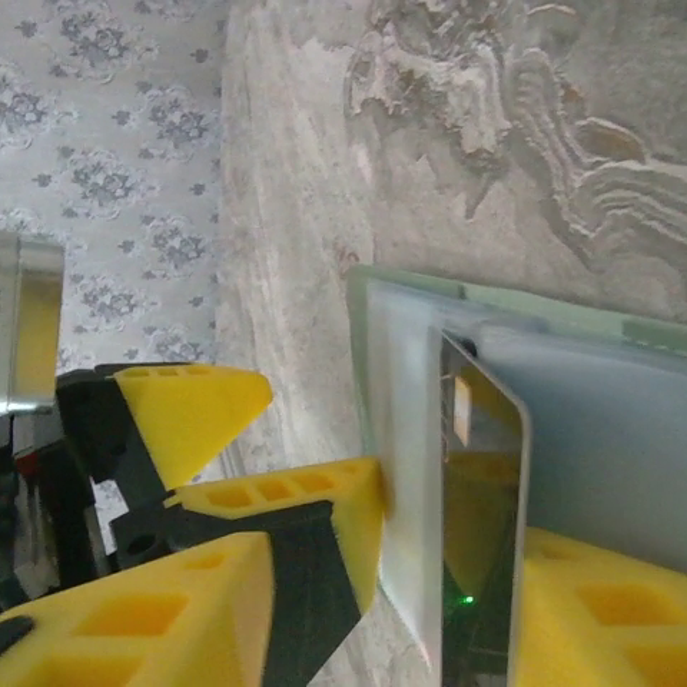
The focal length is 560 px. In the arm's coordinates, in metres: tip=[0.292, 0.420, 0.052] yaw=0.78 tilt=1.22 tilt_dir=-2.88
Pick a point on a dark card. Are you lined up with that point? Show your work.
Dark card: pixel (483, 530)
Going straight down, the gripper lands at: (484, 539)
Offset right in the image ≈ 0.000 m
Offset up in the image ≈ 0.001 m
Image right, in the arm's axes = (cos(yaw), sin(yaw)) = (cos(0.78), sin(0.78)) = (0.711, 0.703)
Image up, in the arm's axes = (-sin(yaw), cos(yaw)) = (-0.703, 0.711)
Move = offset right × image right + offset up × image up = 0.000 × (0.711, 0.703) + 0.001 × (-0.703, 0.711) = (-0.001, 0.001) m
New position = tip + move = (0.292, 0.420) + (-0.001, 0.001) = (0.291, 0.421) m
Length of the move = √((-0.001)² + 0.001²) = 0.001 m
Lined up (within 0.02 m)? 0.001 < 0.02, so yes
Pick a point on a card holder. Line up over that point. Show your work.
Card holder: pixel (661, 430)
Going straight down, the gripper lands at: (484, 539)
Offset right in the image ≈ 0.030 m
Offset up in the image ≈ 0.022 m
Image right, in the arm's axes = (cos(yaw), sin(yaw)) = (cos(0.78), sin(0.78)) = (0.711, 0.703)
Image up, in the arm's axes = (-sin(yaw), cos(yaw)) = (-0.703, 0.711)
Move = offset right × image right + offset up × image up = 0.030 × (0.711, 0.703) + 0.022 × (-0.703, 0.711) = (0.006, 0.037) m
New position = tip + move = (0.292, 0.420) + (0.006, 0.037) = (0.298, 0.457) m
Length of the move = √(0.006² + 0.037²) = 0.037 m
Lined up to begin with (within 0.02 m)? 0.037 ≥ 0.02, so no
